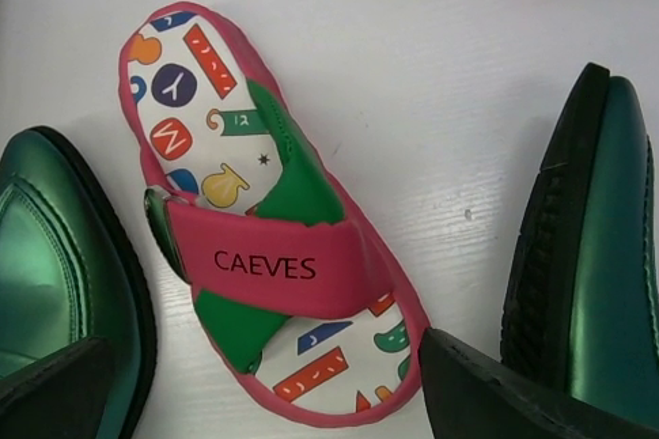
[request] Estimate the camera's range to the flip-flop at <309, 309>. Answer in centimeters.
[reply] 23.1 cm or so.
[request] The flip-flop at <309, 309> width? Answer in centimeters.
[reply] About 8.7 cm, judging by the image.
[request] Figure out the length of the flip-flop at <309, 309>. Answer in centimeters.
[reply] Best guess, 24.7 cm.
